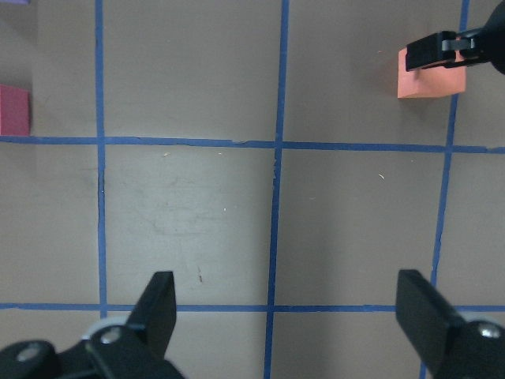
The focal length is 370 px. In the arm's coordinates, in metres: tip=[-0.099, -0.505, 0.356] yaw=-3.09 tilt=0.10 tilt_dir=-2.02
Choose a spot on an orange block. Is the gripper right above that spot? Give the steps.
Orange block: pixel (437, 82)
Spot straight below the gripper: (260, 186)
Offset right in the picture ≈ 0.212 m
Offset up in the picture ≈ 0.129 m
Picture right, in the arm's axes = (cos(yaw), sin(yaw)) = (cos(-3.09), sin(-3.09)) = (-0.999, -0.052)
Picture up, in the arm's axes = (-sin(yaw), cos(yaw)) = (0.052, -0.999)
Move = offset right × picture right + offset up × picture up = 0.212 × (-0.999, -0.052) + 0.129 × (0.052, -0.999) = (-0.205, -0.140) m
Goal = tip + move = (-0.099, -0.505) + (-0.205, -0.140) = (-0.304, -0.645) m
Distance to move = √((-0.205)² + (-0.140)²) = 0.248 m
Lined up (within 0.02 m)? 0.248 ≥ 0.02, so no
